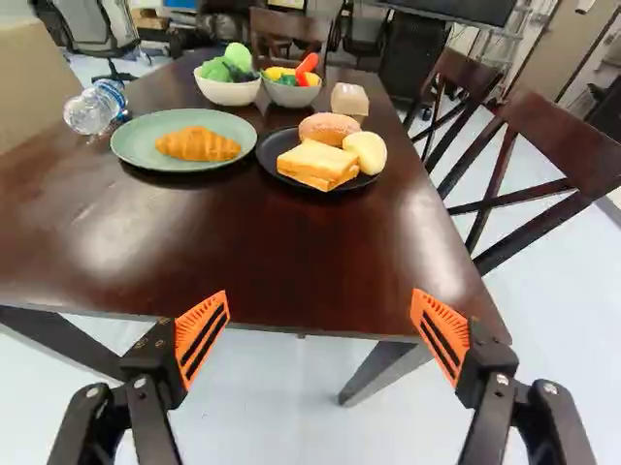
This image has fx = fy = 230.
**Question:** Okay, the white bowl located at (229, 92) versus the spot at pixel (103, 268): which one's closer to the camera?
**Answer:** spot at pixel (103, 268)

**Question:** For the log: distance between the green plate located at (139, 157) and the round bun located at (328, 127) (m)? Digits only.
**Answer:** 0.349

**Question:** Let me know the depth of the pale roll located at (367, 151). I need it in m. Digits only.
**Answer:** 0.426

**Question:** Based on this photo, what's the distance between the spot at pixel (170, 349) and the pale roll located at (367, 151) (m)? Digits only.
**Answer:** 0.415

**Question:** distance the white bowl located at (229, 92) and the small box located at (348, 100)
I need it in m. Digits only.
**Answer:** 0.294

